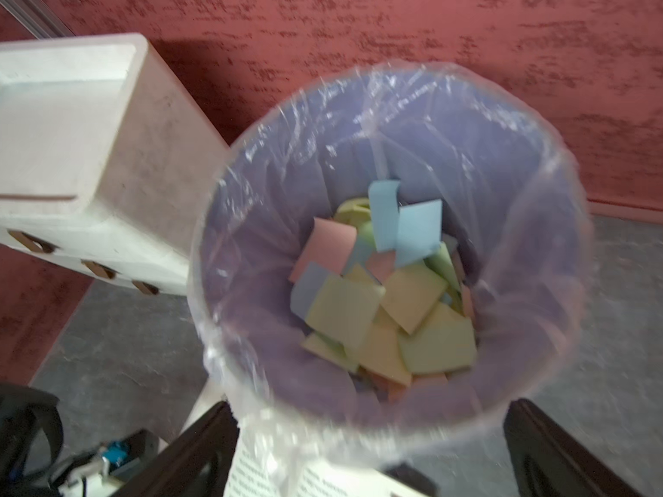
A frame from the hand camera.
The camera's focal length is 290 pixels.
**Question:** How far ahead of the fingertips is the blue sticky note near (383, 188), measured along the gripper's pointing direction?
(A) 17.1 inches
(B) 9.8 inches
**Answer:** B

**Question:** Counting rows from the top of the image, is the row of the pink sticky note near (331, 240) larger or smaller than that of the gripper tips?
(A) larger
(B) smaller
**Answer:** B

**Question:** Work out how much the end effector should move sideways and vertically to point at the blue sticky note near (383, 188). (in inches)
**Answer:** 0.6 inches to the right, then 0.2 inches up

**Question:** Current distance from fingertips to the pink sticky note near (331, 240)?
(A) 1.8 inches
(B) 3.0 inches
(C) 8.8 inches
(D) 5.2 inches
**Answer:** C

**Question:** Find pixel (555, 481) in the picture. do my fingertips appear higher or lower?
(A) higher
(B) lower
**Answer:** A

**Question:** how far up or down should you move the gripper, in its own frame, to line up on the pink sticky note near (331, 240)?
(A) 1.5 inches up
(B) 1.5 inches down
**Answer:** B

